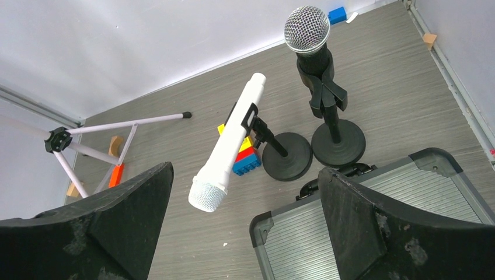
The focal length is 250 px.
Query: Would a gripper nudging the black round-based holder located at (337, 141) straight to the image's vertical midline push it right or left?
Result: Left
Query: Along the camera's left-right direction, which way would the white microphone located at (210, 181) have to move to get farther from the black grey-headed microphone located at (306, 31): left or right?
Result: Left
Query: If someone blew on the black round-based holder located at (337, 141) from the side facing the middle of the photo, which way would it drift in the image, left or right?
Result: Right
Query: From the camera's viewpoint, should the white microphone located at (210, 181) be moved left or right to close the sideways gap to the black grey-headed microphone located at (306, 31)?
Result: Right
